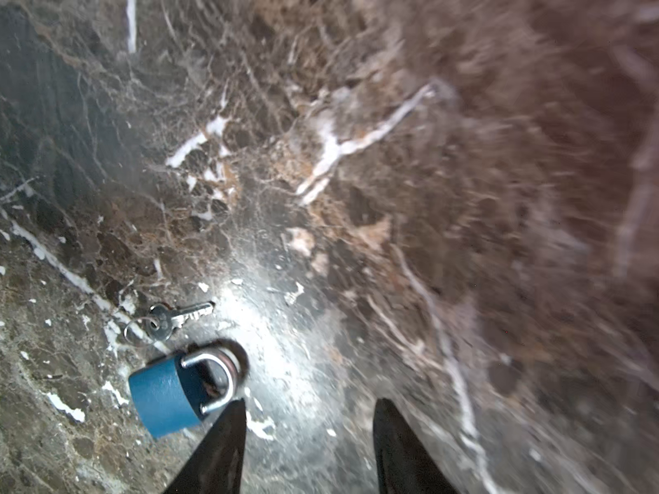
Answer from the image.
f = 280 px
Query: Camera distance of the silver key at 176,318? A rough figure will do. Answer in a sentence.
Result: The depth is 15 cm.
Query: From this vantage point, how far off is the blue padlock at 171,393? A rough figure will do. Tell me briefly.
Result: Approximately 14 cm.
Query: I'd like to know how much farther the spot at 278,54 is than the spot at 208,465 from where the camera is. A rough figure will do. Answer in a sentence.
Result: My estimate is 7 cm.
Query: How far from the camera would you say the spot at 308,266 is? A rough figure will do. Tell me briefly.
Result: Approximately 14 cm.
Query: From this vantage point, how far off is the spot at 542,69? A rough figure will do. Tell me briefly.
Result: Around 12 cm.
Query: What's the camera's distance to the spot at 528,439? A rough figure will do. Tell me briefly.
Result: 13 cm or so.
Query: I want to know how far the spot at 365,409 is from the camera. A rough figure will do. Tell me briefly.
Result: Close to 14 cm.
Query: Distance from the blue padlock at 171,393 to the silver key at 176,318? A rough figure will do. Tell me briefly.
Result: ~4 cm
